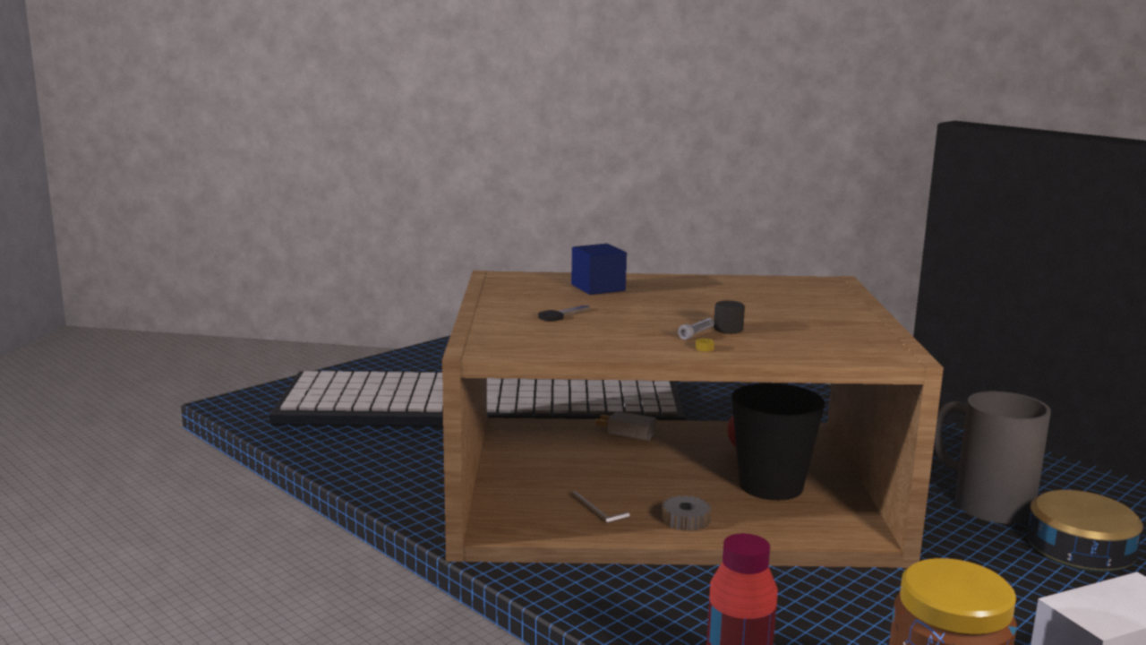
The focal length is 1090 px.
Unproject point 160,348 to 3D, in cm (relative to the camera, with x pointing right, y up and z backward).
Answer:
(-145.3, -9.3, -385.4)

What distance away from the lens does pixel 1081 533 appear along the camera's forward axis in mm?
871

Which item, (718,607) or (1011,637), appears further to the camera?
(718,607)

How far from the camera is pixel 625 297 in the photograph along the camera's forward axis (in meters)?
1.00

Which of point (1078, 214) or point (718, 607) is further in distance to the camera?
point (1078, 214)

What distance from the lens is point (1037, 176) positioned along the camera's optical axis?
2121 mm

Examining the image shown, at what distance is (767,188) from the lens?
3.52 m

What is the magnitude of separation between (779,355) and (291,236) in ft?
10.56

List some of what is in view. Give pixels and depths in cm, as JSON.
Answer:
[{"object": "block", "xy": [598, 269], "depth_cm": 100.4}, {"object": "gear", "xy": [686, 512], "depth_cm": 90.9}]

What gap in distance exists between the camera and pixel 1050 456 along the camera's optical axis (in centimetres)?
109.6

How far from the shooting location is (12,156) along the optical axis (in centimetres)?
373.7

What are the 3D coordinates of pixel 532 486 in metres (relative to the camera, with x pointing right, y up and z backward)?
(-0.036, -0.147, -0.980)

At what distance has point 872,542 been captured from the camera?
0.89m

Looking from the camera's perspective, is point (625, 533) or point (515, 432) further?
point (515, 432)

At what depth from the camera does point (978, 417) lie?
0.95m

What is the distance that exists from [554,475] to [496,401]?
0.18 metres

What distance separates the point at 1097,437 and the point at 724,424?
52.64 inches

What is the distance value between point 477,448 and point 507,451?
48 millimetres
